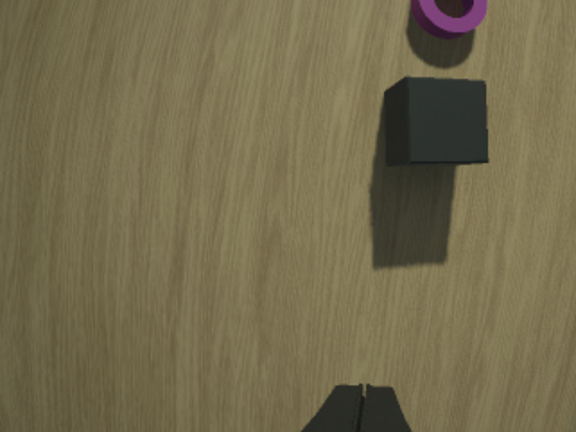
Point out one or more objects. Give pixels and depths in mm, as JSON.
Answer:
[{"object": "block", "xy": [436, 122], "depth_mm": 295}]

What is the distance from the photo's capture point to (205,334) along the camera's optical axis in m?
0.349

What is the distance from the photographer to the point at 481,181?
35.6 cm

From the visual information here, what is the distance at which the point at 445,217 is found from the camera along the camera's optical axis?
35.6cm

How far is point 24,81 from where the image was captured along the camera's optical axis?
0.330 m

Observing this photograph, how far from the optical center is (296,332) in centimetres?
35.4

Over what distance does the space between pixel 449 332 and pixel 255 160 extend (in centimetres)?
19.5

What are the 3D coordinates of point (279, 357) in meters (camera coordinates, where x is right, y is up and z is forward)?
(-0.009, -0.102, 0.354)

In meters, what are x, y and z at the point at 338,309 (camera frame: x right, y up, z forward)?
(0.036, -0.067, 0.355)

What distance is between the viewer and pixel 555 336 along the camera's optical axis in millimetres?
368

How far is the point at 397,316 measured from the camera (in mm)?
358

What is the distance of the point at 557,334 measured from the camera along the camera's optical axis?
369 mm
